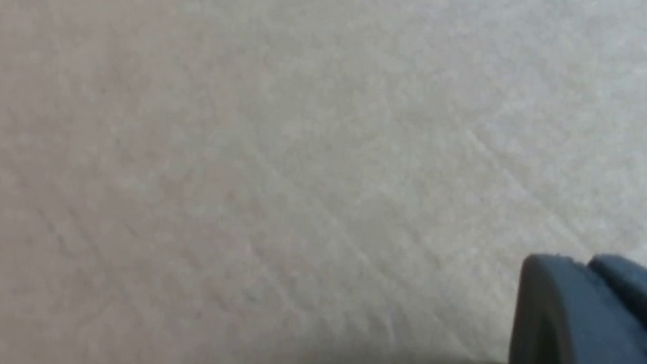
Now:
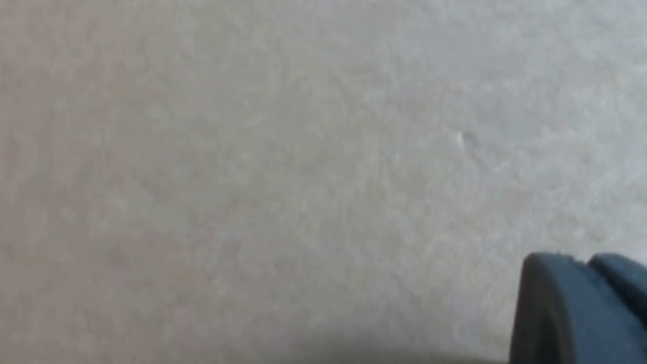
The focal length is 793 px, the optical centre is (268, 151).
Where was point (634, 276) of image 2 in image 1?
on the gripper
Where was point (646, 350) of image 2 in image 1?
on the gripper
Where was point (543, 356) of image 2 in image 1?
on the gripper
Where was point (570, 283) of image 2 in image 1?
on the gripper
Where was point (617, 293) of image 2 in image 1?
on the gripper
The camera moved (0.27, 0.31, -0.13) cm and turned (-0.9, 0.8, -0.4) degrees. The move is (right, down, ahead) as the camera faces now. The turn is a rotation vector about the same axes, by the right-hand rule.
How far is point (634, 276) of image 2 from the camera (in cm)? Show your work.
In image 1: it moves with the camera, so can't triangulate
Depth by eye ≈ 10.1 cm
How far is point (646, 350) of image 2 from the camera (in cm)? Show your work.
In image 1: it moves with the camera, so can't triangulate
Depth by eye ≈ 8.7 cm
